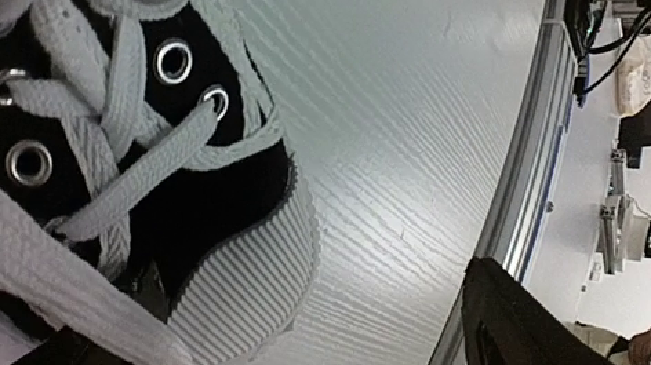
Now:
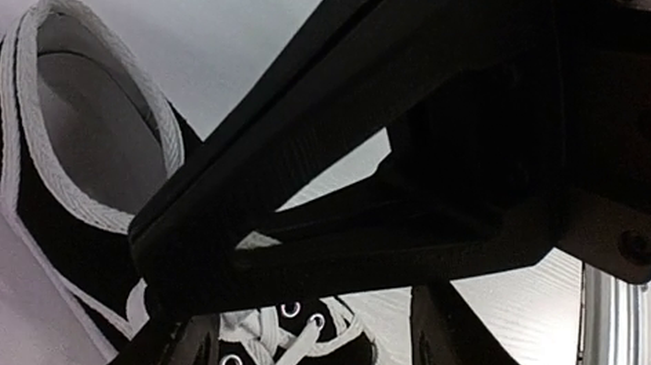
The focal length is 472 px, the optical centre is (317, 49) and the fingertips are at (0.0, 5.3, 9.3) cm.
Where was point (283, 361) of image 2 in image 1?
[138, 173]
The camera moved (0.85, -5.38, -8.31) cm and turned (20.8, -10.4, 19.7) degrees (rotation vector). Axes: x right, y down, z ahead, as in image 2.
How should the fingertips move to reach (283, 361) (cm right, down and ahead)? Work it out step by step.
In image 1: (138, 173)
Lens distortion: too large to triangulate
Estimated depth ≈ 15.1 cm
Right of the camera ≈ -1.3 cm
Down from the camera ≈ 11.8 cm
Offset = (right, down, depth) - fingertips = (-1.3, 11.8, 15.1) - (0.0, 5.3, 9.3) = (-1.3, 6.5, 5.8) cm
Between the fingers? no
